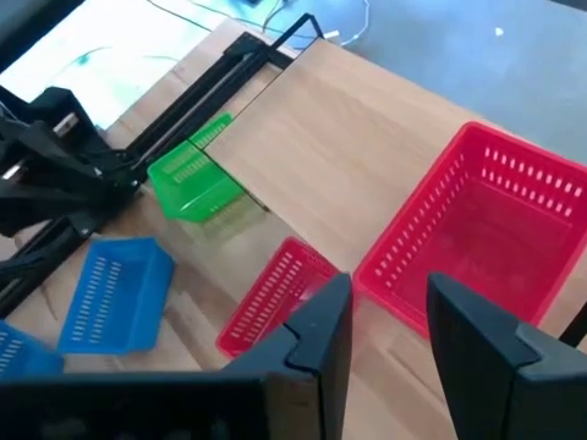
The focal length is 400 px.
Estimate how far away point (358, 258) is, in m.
0.349
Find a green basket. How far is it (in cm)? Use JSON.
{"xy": [191, 202], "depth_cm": 56.5}
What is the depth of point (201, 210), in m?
0.589
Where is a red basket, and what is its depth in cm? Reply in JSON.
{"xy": [495, 221], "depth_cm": 31.7}
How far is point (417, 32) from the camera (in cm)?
179.9
